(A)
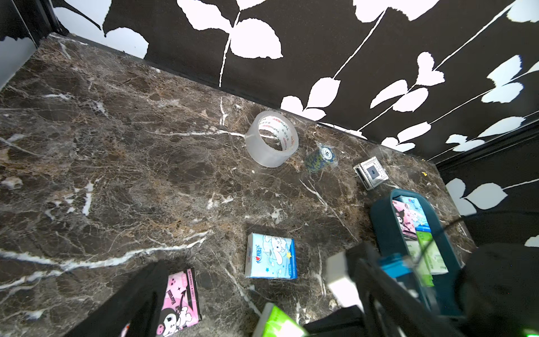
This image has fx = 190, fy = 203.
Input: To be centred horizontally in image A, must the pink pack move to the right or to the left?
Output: Right.
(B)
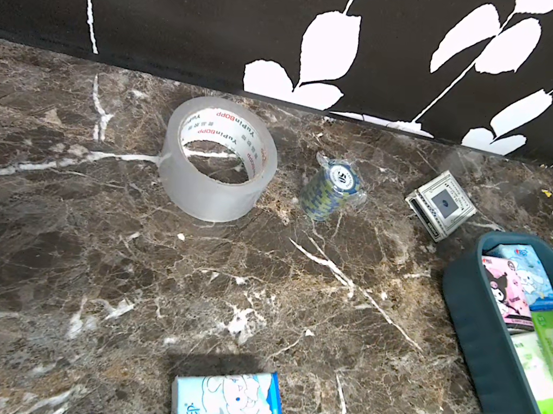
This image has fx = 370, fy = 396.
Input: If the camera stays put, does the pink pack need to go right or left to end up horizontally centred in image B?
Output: Left.
